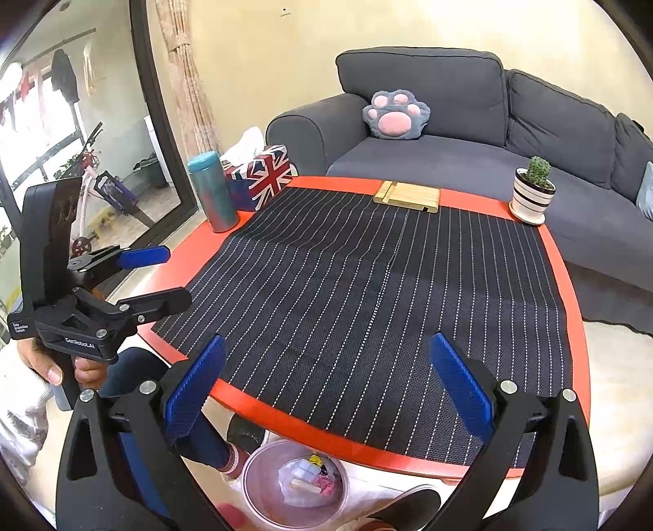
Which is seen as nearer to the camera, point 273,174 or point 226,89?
point 273,174

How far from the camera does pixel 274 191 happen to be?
0.56m

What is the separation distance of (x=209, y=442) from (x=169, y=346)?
0.23 m

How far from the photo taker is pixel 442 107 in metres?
0.83

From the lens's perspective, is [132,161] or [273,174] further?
[132,161]

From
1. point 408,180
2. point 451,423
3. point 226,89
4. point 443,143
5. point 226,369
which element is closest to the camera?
point 451,423

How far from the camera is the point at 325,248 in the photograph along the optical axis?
0.39m

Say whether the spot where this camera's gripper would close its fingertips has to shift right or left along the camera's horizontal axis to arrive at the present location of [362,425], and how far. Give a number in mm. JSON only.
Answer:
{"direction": "right", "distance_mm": 33}

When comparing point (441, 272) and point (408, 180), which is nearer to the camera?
point (441, 272)

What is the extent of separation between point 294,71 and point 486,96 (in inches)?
37.26

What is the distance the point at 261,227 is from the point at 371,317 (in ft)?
0.93

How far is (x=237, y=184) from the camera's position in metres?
0.48

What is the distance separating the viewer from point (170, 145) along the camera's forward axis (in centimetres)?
126.7

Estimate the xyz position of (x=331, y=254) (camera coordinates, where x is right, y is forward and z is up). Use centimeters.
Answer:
(0.7, 36.9, 1.5)

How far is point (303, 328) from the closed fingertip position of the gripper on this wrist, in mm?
173

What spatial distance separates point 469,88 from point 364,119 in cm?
50.0

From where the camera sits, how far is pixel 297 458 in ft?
1.63

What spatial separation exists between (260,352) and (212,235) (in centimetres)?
30.6

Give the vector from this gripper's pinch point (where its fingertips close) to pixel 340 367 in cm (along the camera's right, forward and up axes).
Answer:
(1.4, 12.3, -7.2)

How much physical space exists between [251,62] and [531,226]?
1487 millimetres

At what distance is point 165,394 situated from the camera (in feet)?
0.21

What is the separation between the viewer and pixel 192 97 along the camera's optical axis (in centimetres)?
103.5

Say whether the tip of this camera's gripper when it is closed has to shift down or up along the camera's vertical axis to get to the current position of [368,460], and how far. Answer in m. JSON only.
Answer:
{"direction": "down", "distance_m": 0.141}

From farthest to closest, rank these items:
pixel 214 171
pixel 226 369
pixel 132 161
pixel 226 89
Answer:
pixel 132 161 > pixel 226 89 > pixel 214 171 > pixel 226 369

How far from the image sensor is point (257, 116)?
122.4 centimetres

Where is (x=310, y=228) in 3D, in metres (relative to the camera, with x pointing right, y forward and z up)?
(-0.027, 0.444, 0.064)

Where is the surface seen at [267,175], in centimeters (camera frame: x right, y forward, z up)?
(-13.1, 52.3, 19.7)
